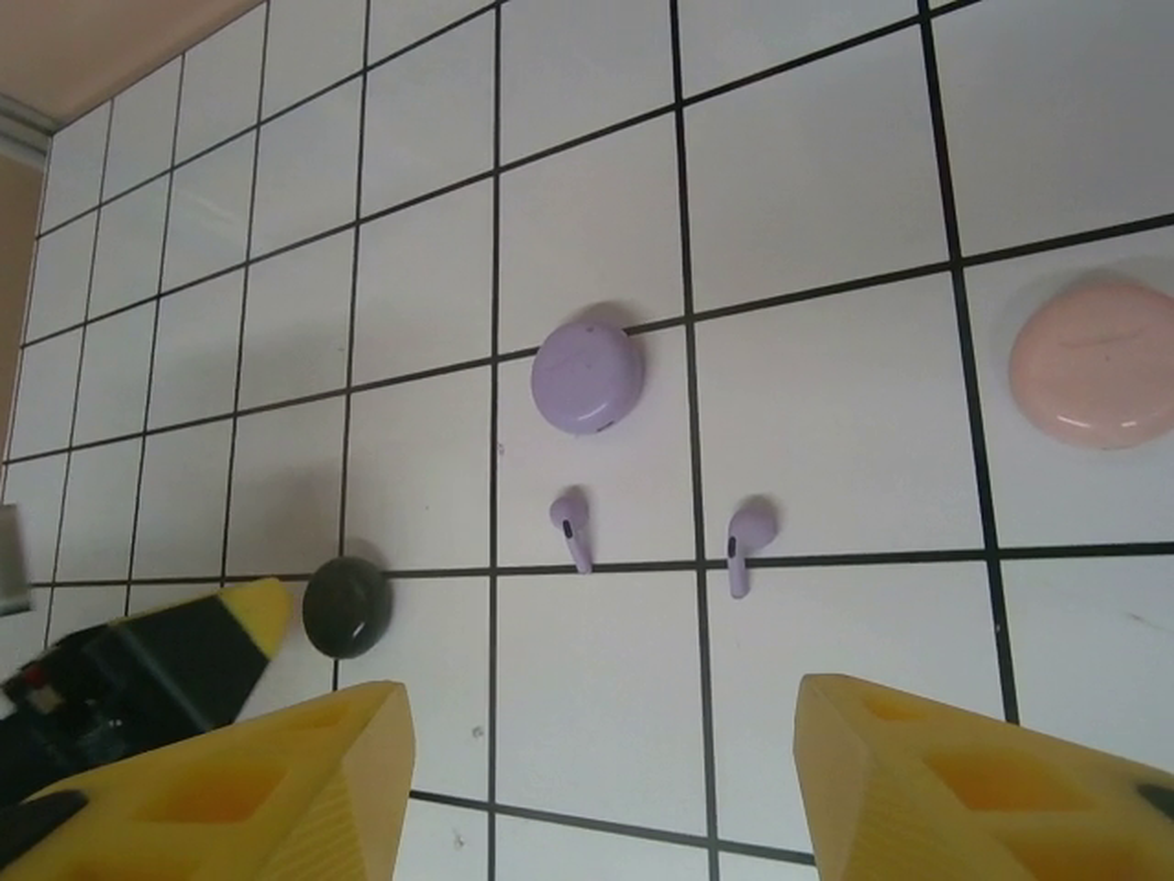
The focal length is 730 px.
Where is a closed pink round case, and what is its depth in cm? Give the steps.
Pixel: (1096, 360)
Edge pixels: (1091, 281), (1091, 446)
Span in pixels = 446 - 281 = 165 px
Actual span ~ 5.0 cm
Distance = focal length * actual span / span in pixels = 730 * 5.0 / 165 = 22.1 cm
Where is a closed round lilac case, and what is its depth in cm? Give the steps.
Pixel: (587, 377)
Edge pixels: (554, 426), (620, 327)
Span in pixels = sqrt((620 - 554)**2 + (426 - 327)**2) = 119 px
Actual span ~ 4.9 cm
Distance = focal length * actual span / span in pixels = 730 * 4.9 / 119 = 30.1 cm
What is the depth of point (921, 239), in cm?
25.8
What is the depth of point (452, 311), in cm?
36.7
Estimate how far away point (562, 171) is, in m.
0.346
